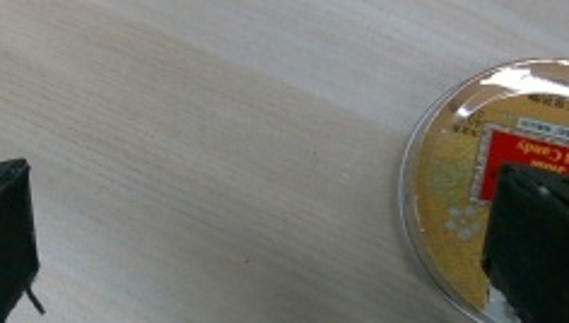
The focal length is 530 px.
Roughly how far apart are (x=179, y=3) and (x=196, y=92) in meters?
0.031

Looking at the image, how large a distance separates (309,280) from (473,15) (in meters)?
0.096

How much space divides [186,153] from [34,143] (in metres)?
0.049

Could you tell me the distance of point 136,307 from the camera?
15.0 cm

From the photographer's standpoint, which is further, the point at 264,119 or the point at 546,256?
the point at 264,119

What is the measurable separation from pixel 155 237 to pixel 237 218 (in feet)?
0.083

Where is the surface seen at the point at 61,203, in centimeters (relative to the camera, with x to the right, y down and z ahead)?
(-6.9, 1.3, 15.4)

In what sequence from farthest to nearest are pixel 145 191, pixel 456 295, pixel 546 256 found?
pixel 145 191
pixel 456 295
pixel 546 256

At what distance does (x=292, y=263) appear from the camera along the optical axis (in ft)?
0.506

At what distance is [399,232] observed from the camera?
15.7 cm

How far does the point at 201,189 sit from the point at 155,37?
0.052m

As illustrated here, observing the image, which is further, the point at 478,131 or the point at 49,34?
the point at 49,34

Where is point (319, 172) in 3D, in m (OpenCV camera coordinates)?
(0.010, 0.003, 0.159)

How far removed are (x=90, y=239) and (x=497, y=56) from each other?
136mm

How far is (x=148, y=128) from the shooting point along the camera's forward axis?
16.0 centimetres

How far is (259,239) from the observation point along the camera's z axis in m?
0.155

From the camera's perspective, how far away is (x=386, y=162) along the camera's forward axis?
0.527ft

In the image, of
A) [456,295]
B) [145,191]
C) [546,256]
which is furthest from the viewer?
[145,191]

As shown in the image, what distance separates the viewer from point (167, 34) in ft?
0.544

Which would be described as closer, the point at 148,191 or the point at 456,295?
the point at 456,295

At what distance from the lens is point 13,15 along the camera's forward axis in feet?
0.542

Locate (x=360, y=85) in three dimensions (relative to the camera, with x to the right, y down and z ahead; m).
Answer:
(0.023, -0.023, 0.165)

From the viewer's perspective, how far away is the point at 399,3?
0.559 ft
